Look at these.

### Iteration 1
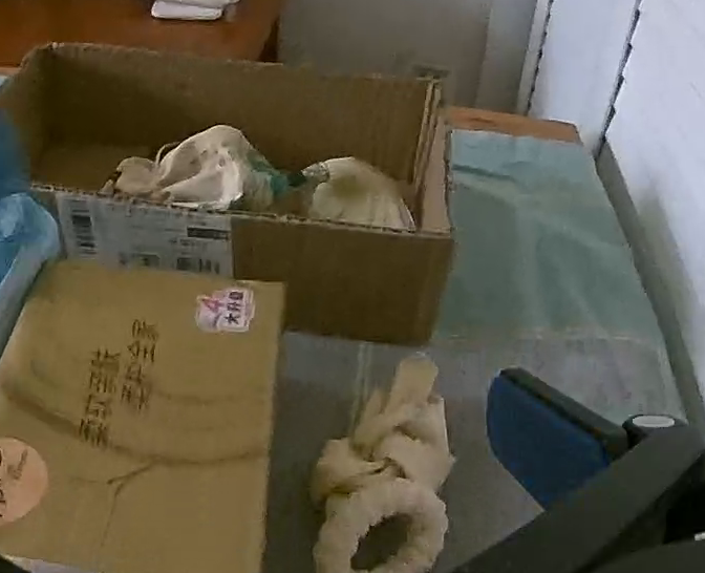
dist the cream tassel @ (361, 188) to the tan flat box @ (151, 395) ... 19cm
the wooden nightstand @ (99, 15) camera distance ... 75cm

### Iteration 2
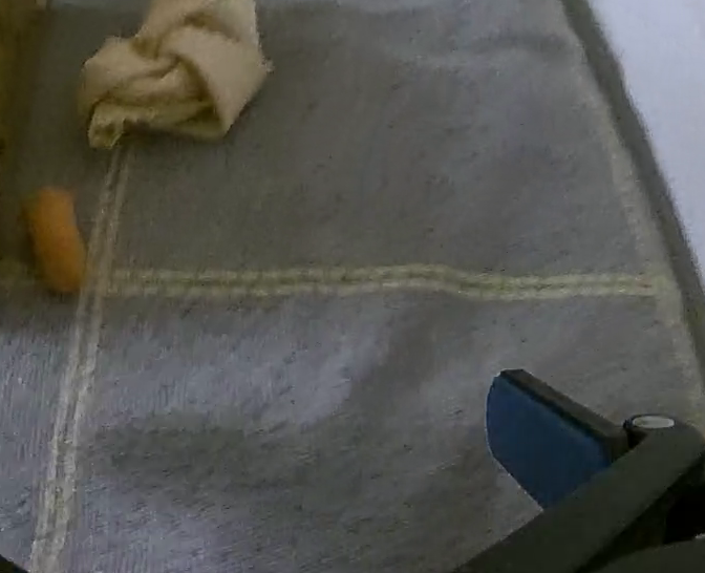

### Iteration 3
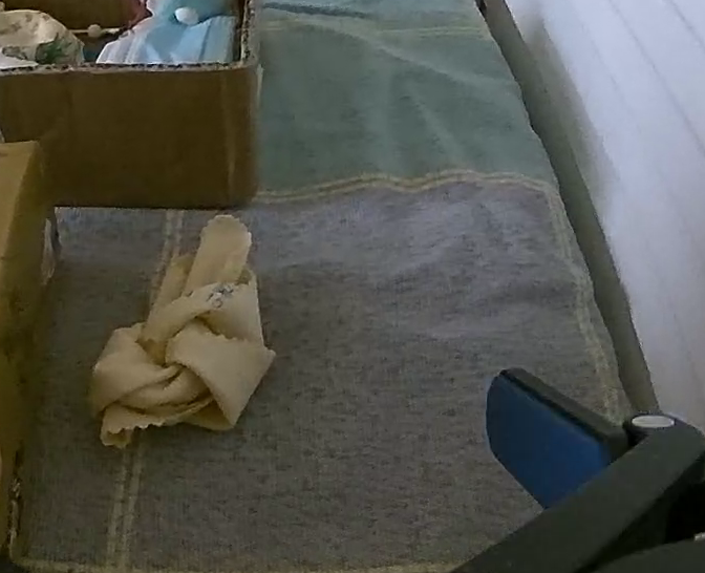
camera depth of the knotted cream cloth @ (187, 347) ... 21cm
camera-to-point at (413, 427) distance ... 23cm

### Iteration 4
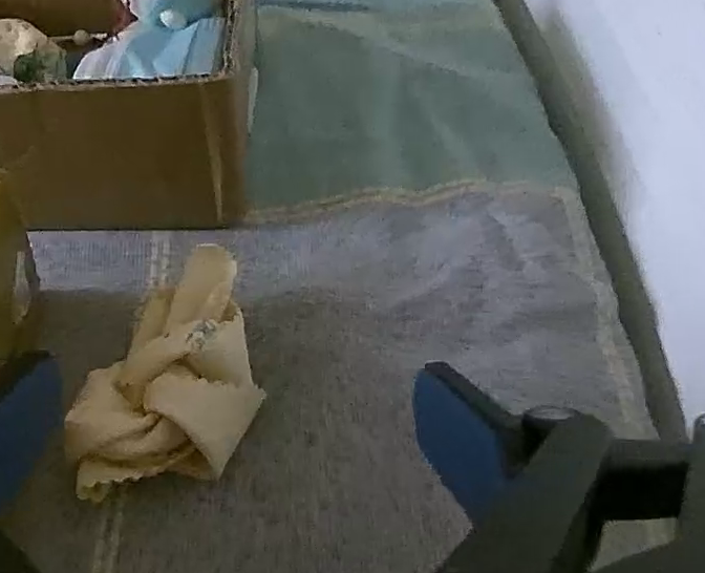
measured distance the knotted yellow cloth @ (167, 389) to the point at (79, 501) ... 4cm

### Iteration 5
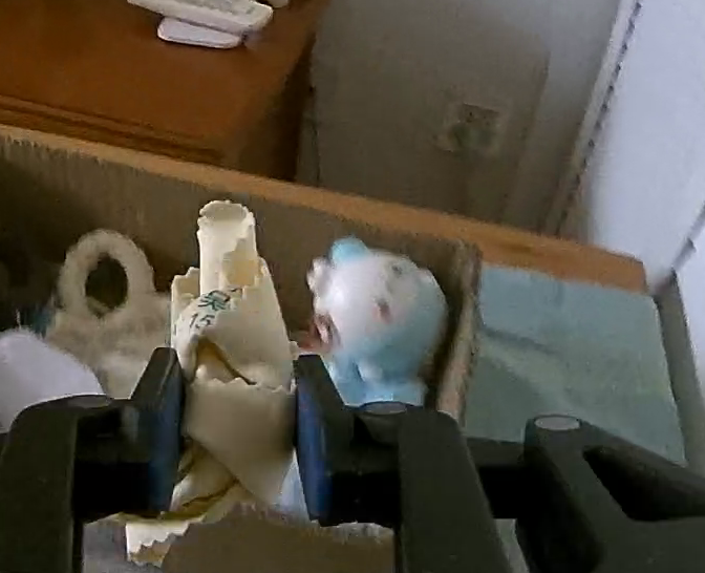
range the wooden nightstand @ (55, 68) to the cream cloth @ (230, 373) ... 55cm
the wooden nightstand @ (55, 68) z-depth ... 60cm

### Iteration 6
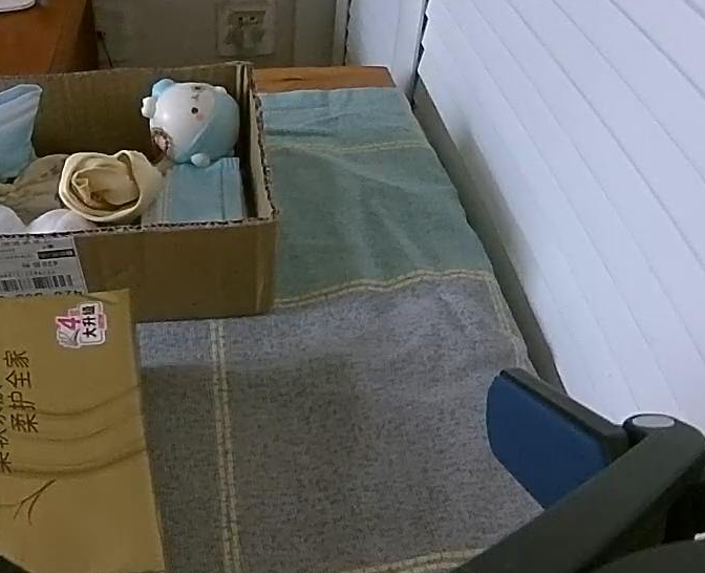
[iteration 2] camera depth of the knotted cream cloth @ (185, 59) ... 20cm
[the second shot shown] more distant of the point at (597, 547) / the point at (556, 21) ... the point at (556, 21)
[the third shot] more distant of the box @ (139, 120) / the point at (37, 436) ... the box @ (139, 120)
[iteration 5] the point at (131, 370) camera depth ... 28cm
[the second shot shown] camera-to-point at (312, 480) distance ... 16cm
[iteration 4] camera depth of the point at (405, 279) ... 25cm
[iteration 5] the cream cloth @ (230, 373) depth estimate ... 13cm
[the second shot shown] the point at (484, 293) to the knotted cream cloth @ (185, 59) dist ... 10cm
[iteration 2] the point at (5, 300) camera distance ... 18cm
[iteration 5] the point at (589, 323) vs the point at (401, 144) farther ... the point at (401, 144)
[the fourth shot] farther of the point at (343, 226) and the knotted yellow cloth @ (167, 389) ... the point at (343, 226)
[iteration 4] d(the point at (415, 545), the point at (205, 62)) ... 18cm
